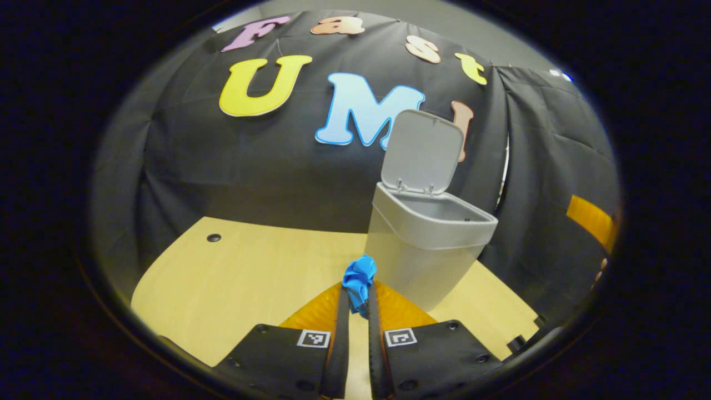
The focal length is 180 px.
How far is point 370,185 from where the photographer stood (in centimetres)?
71.0

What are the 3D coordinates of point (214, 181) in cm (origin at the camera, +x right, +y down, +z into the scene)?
(-58.1, -11.1, 57.2)

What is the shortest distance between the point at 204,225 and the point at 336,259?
1.979ft

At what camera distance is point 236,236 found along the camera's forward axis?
56.7cm

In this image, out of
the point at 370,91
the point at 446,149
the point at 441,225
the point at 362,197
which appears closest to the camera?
the point at 441,225

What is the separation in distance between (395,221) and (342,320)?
234 mm

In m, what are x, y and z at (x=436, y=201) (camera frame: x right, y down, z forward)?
(0.231, -0.013, 0.458)

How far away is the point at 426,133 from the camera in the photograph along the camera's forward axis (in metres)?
0.39

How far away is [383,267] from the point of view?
1.144 ft

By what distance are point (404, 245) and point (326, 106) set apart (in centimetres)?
58.5

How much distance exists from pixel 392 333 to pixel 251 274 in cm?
48.9

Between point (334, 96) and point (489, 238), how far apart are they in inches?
26.46

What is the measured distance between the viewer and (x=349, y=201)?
0.72 meters

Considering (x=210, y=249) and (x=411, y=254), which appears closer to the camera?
(x=411, y=254)

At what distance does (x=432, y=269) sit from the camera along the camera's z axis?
276mm

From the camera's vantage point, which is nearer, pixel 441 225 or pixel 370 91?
pixel 441 225

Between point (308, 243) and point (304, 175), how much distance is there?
286mm

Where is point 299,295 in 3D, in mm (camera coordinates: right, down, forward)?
(-135, 258, 380)

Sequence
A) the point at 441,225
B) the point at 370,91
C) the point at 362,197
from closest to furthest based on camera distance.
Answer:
the point at 441,225 → the point at 370,91 → the point at 362,197

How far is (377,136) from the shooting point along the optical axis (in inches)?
24.90

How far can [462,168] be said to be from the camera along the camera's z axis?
777mm

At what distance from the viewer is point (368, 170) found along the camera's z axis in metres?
0.68

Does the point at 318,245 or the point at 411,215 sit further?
the point at 318,245
